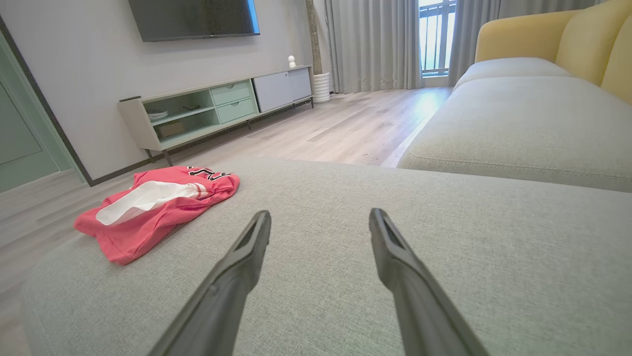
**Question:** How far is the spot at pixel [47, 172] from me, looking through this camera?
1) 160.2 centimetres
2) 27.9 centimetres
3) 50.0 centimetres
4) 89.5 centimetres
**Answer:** 1

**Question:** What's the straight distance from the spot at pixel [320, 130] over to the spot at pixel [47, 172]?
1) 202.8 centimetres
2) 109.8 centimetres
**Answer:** 1

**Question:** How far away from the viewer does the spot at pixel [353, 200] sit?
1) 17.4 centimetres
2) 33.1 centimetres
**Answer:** 2

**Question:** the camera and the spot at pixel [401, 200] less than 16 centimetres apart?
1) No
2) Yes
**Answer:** 1

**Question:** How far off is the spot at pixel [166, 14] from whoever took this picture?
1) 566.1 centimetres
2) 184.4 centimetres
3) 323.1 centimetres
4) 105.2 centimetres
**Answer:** 2

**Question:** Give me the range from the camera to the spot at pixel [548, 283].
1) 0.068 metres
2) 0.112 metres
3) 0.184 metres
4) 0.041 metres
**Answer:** 3

